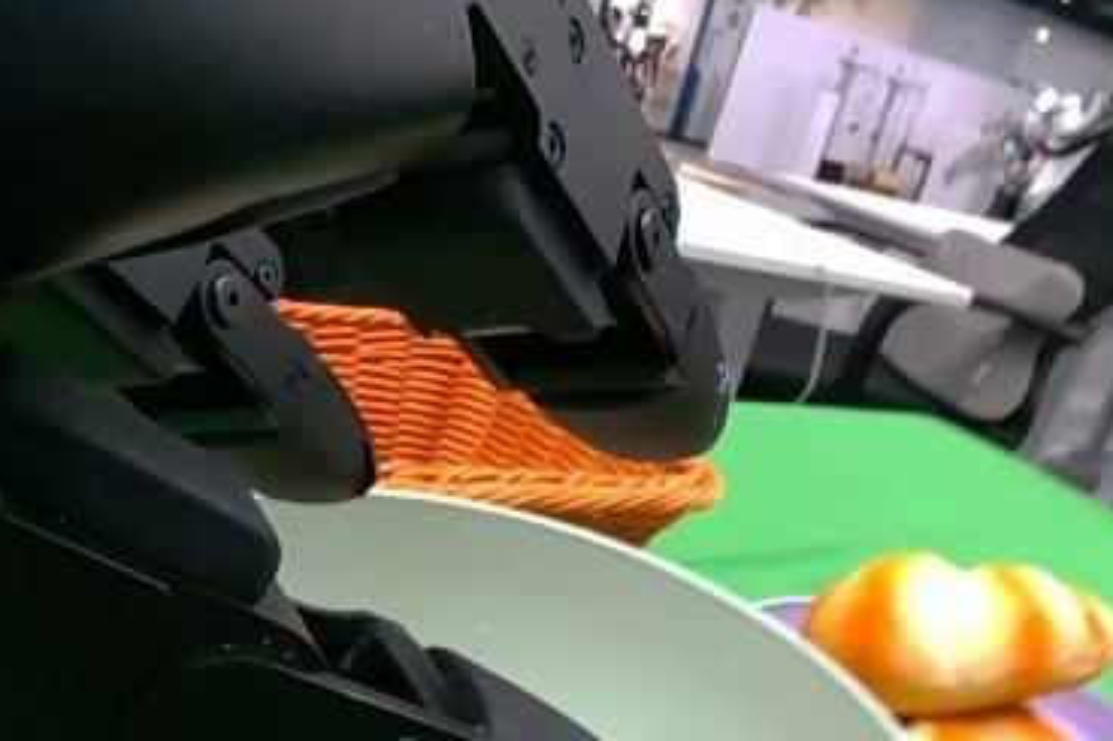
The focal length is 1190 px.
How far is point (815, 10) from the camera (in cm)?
546.6
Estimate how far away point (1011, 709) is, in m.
0.398
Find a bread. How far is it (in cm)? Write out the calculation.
Location: (939, 639)
Endpoints: (964, 570), (964, 712)
Apparent size = 712 - 570 = 142 px
Real size ≈ 4.7 cm
Depth = focal length × real size / apparent size = 1190 × 4.7 / 142 = 39.4 cm
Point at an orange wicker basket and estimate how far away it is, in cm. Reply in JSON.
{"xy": [449, 434], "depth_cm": 56.3}
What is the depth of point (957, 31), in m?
5.528
